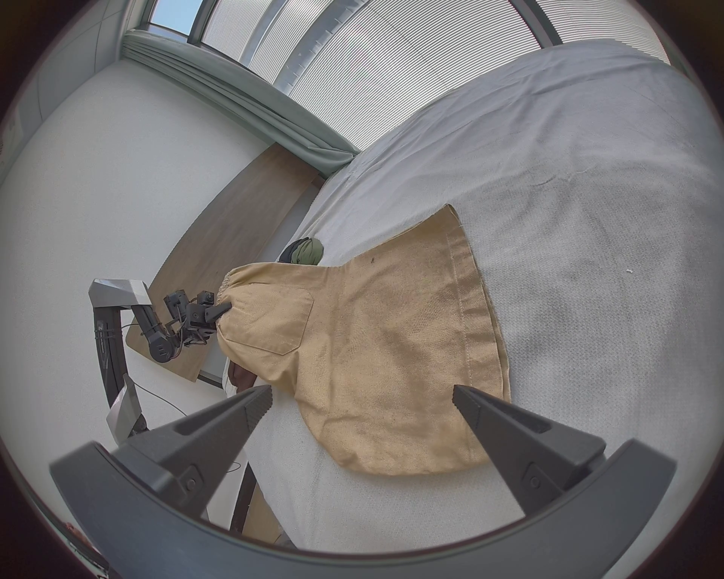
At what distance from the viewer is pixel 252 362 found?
0.877ft

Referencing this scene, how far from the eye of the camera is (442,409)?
0.125m

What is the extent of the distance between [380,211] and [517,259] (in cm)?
28.8

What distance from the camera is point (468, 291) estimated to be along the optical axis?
157 millimetres

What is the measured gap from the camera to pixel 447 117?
421 mm

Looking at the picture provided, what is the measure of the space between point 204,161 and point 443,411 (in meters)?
1.477

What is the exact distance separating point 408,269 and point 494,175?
0.164m

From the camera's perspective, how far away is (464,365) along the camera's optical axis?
0.429 ft

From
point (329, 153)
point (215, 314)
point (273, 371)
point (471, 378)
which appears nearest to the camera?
point (471, 378)

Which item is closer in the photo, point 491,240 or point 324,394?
point 491,240

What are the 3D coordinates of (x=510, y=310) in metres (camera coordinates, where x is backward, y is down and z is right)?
(-0.124, 0.015, 0.111)

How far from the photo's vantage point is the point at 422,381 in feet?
0.491

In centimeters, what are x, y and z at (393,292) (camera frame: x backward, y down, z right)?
(-23.2, 0.3, 3.8)

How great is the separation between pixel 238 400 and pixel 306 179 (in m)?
1.438

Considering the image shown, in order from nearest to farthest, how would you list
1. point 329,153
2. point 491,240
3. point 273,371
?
point 491,240
point 273,371
point 329,153

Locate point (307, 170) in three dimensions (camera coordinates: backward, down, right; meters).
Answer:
(-1.227, -0.842, -0.375)

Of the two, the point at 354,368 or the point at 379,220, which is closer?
the point at 354,368

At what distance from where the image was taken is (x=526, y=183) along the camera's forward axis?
0.153 meters

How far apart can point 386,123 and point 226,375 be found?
151.8cm

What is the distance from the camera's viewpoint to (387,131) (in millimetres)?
971

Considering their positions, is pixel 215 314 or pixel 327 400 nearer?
pixel 327 400

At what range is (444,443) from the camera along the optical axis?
4.31 inches
